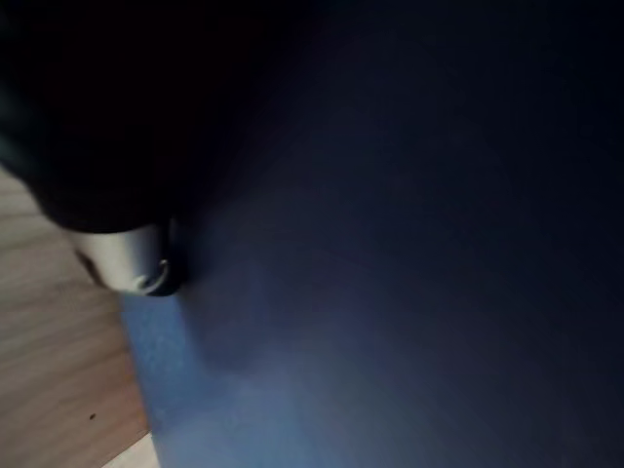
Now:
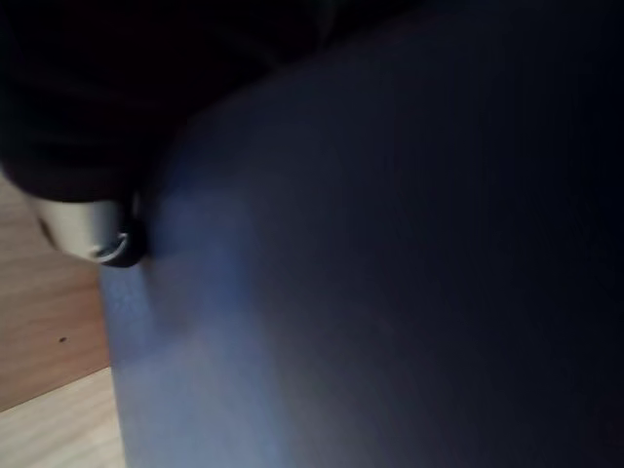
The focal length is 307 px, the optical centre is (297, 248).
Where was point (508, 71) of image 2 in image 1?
out of view
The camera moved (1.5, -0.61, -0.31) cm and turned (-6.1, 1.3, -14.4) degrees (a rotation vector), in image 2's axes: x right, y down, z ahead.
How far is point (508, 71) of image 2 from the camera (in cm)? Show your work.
Match in image 1: out of view, so can't triangulate
Depth by eye ~ 3.5 cm
